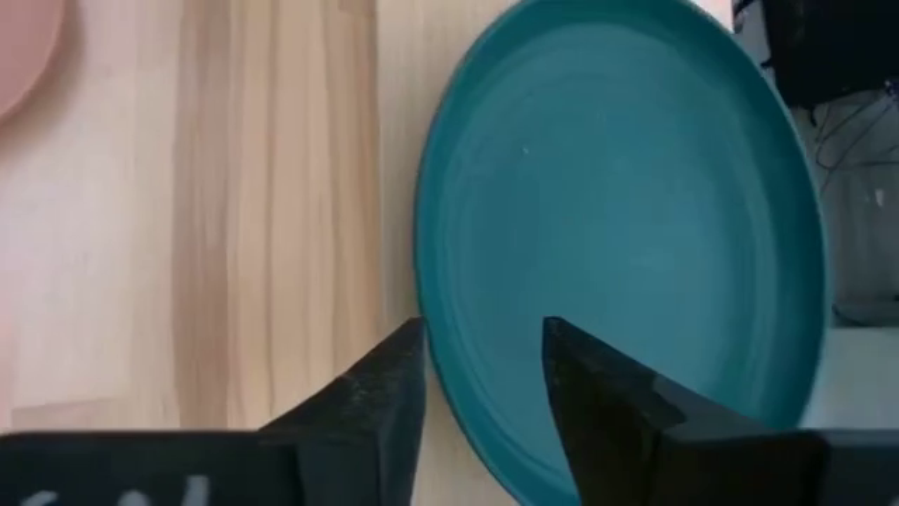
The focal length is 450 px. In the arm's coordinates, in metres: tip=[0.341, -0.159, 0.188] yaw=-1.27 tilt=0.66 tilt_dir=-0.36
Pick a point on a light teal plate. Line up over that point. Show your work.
Light teal plate: pixel (615, 205)
Going straight down, the gripper lands at: (451, 330)
Gap right in the image ~ 0.076 m
Gap up in the image ~ 0.047 m
Image right, in the arm's axes = (cos(yaw), sin(yaw)) = (cos(-1.27), sin(-1.27)) = (0.296, -0.955)
Image up, in the arm's axes = (-sin(yaw), cos(yaw)) = (0.955, 0.296)
Move = gap right * image right + gap up * image up = 0.076 * (0.296, -0.955) + 0.047 * (0.955, 0.296) = (0.067, -0.059) m
Target = tip + move = (0.341, -0.159) + (0.067, -0.059) = (0.408, -0.218) m
Length of the move = sqrt(0.067**2 + (-0.059)**2) = 0.089 m
Already lined up (within 0.02 m)? 0.089 >= 0.02, so no
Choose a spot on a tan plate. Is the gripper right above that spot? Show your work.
Tan plate: pixel (23, 34)
Going straight down, the gripper lands at: (451, 330)
Gap right in the image ~ -0.162 m
Gap up in the image ~ 0.145 m
Image right, in the arm's axes = (cos(yaw), sin(yaw)) = (cos(-1.27), sin(-1.27)) = (0.296, -0.955)
Image up, in the arm's axes = (-sin(yaw), cos(yaw)) = (0.955, 0.296)
Move = gap right * image right + gap up * image up = -0.162 * (0.296, -0.955) + 0.145 * (0.955, 0.296) = (0.091, 0.198) m
Target = tip + move = (0.341, -0.159) + (0.091, 0.198) = (0.432, 0.039) m
Length of the move = sqrt(0.091**2 + 0.198**2) = 0.218 m
Lined up (within 0.02 m)? 0.218 >= 0.02, so no
